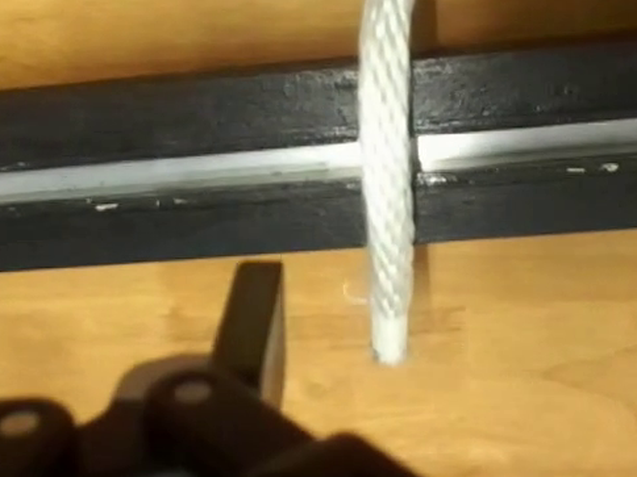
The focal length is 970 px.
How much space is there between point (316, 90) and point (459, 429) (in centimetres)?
19.3

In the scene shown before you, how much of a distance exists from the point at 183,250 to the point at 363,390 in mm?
127

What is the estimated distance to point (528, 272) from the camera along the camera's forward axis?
0.40 meters

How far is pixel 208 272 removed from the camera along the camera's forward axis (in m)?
0.43

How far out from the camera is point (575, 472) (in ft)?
1.46

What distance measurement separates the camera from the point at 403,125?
316mm

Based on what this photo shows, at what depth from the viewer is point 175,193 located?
0.35m

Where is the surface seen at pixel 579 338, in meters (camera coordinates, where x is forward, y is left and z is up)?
(0.412, -0.113, -0.043)

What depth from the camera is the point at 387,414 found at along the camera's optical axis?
0.45m

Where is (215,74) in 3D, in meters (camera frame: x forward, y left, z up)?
(0.330, 0.035, 0.056)

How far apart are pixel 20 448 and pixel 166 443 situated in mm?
15

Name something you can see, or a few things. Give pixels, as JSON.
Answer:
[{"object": "white rope", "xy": [387, 109]}]

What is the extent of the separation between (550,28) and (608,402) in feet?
0.56

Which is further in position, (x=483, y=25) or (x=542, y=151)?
(x=483, y=25)

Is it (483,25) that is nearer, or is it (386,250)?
(386,250)

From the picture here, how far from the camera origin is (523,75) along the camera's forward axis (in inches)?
12.23

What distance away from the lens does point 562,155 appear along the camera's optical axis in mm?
322
